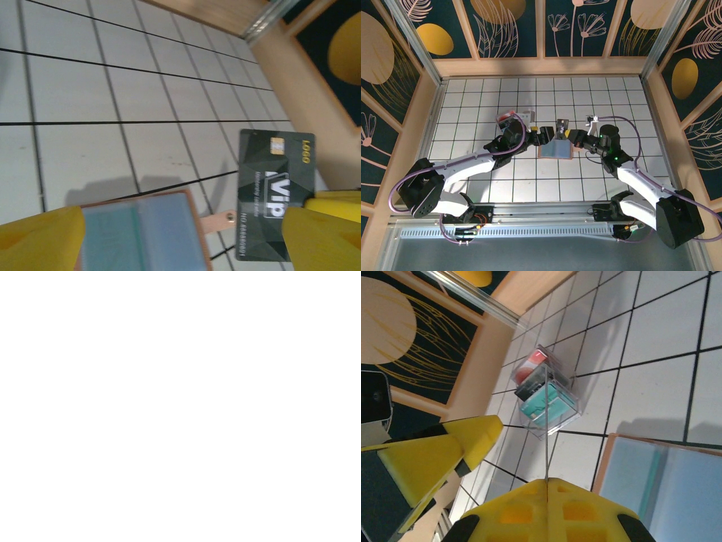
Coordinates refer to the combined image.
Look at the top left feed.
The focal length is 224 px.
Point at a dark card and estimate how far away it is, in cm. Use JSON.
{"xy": [274, 192], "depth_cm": 14.5}
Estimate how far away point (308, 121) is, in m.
0.626
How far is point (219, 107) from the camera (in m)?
0.448
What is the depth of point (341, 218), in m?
0.079
